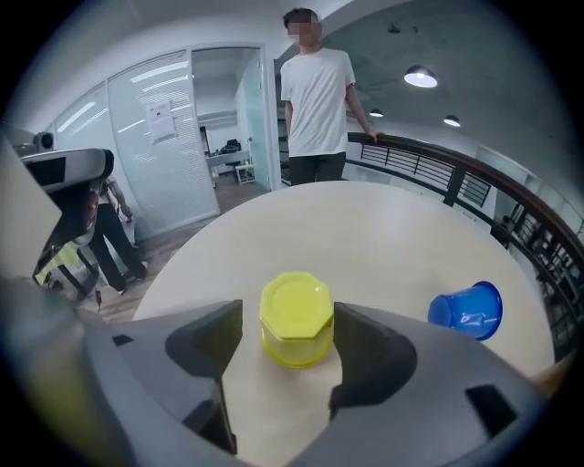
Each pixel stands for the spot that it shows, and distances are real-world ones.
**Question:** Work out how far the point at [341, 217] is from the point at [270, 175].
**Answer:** roughly 1.99 m

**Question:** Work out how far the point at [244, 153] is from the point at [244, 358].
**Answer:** roughly 3.73 m

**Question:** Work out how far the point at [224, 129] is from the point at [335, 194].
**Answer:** roughly 4.71 m

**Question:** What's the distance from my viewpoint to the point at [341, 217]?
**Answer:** roughly 0.31 m

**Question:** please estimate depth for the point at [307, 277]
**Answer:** roughly 0.11 m

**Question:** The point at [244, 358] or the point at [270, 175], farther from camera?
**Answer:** the point at [270, 175]

